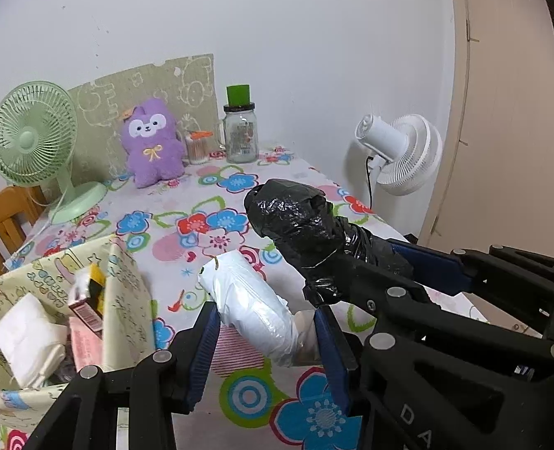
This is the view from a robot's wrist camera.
(1) Please tell me the depth of the spot at pixel (468, 364) as seen from the camera. (Unit: cm) Roughly is fine.
Solution: 4 cm from the camera.
(2) The spot at pixel (215, 413) — depth in cm? Roughly is fine.
Solution: About 16 cm from the camera.
(3) What's the distance to the spot at pixel (194, 298) from the camera position in cm? Roughly is fine.
Solution: 27 cm from the camera.
(4) How far back from the lens is the spot at pixel (268, 441) in cm? Roughly is fine.
Solution: About 14 cm from the camera.
(5) distance from the spot at pixel (215, 413) to the spot at pixel (386, 413) in cm? Roughly is fine.
Solution: About 18 cm, straight-line.
